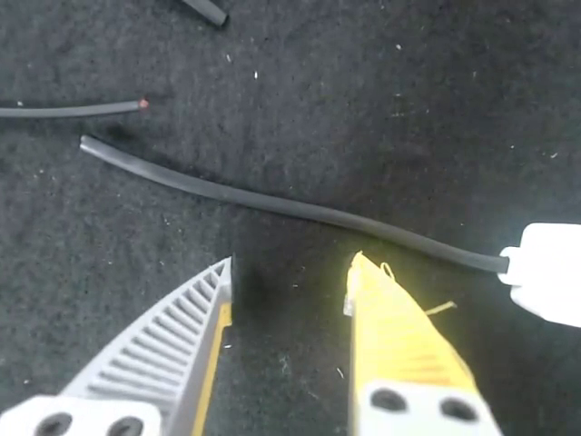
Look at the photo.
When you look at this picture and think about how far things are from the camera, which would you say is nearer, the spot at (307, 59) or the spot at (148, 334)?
the spot at (148, 334)
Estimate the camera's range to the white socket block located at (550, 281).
around 12.2 centimeters
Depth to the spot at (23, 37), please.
around 12.1 centimeters
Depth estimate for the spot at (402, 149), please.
around 13.2 centimeters
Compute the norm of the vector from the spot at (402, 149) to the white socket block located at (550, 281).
around 5.8 centimeters
